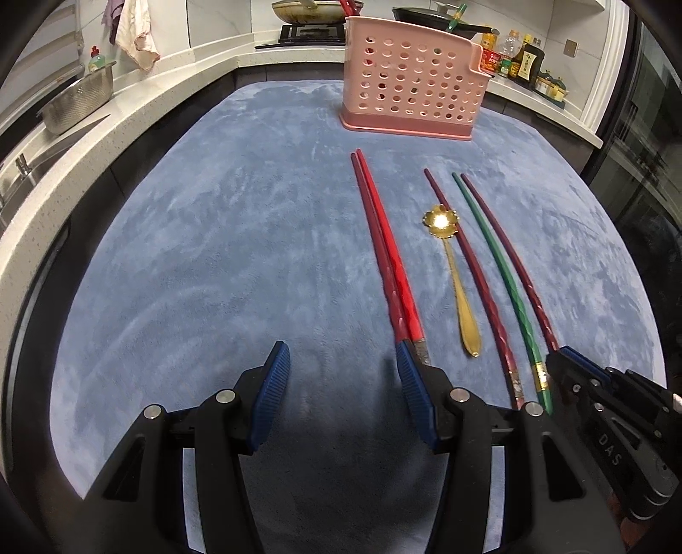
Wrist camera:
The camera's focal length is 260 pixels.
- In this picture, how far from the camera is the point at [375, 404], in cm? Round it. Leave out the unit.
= 13
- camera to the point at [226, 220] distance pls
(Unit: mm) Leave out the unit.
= 190
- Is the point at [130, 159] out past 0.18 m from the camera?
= yes
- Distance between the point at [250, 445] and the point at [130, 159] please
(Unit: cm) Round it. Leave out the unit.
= 41
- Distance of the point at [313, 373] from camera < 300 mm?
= yes
